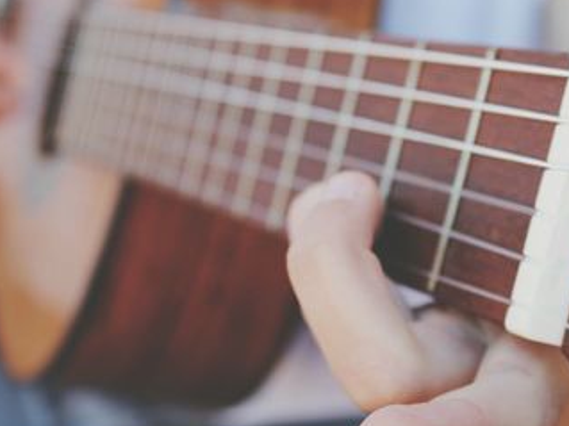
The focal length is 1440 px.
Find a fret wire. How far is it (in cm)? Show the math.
Position in the image: (461, 172)
Edges: (430, 291), (493, 49)
Size in the image = sqrt((493 - 430)^2 + (291 - 49)^2) = 250 px
Actual size ≈ 5.8 cm
Depth = focal length * actual size / size in the image = 1440 * 5.8 / 250 = 33.4 cm
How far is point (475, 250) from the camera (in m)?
0.32
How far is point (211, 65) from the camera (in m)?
0.45
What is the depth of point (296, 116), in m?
0.40
